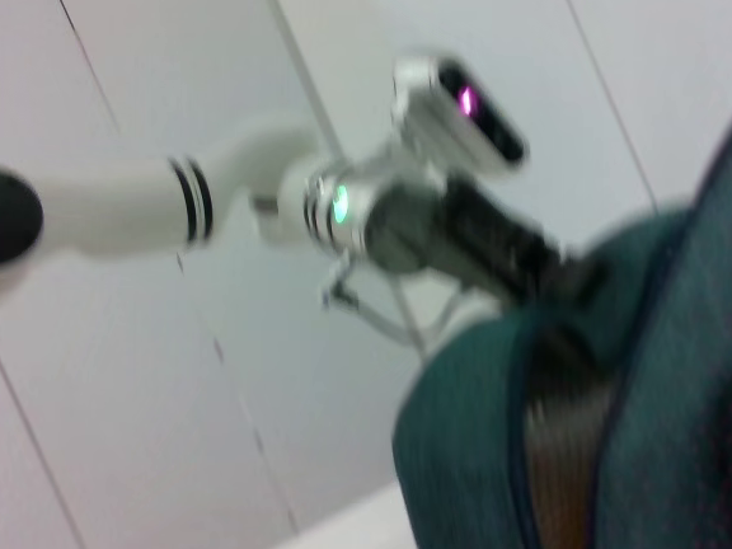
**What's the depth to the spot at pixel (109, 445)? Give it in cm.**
124.8 centimetres.

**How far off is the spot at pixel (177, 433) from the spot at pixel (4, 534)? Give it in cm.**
34.4 centimetres.

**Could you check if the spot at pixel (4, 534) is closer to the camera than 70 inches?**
Yes.

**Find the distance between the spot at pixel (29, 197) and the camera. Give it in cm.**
45.3 centimetres.

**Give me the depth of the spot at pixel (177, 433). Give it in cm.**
123.4 centimetres.

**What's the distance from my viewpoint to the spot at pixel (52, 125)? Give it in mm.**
1214 millimetres.

